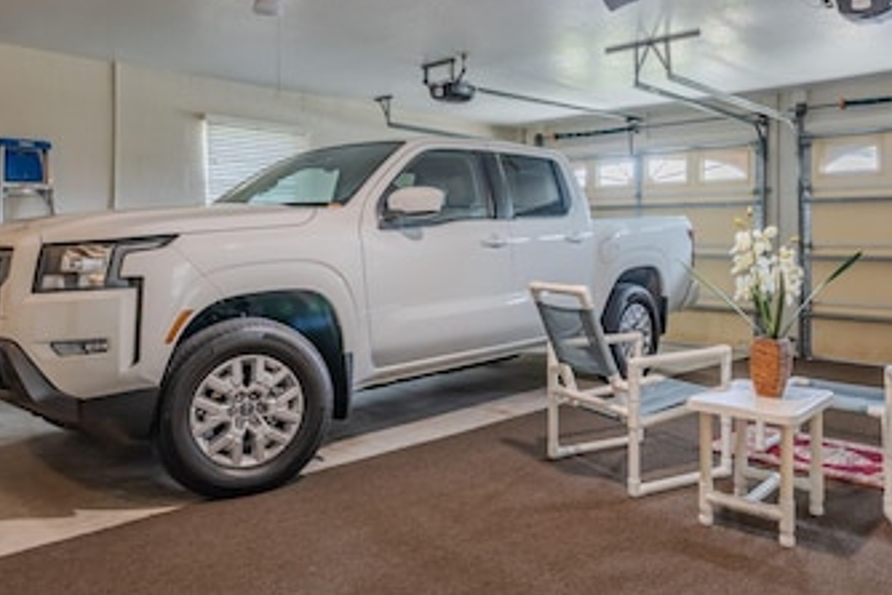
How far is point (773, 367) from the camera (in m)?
2.91
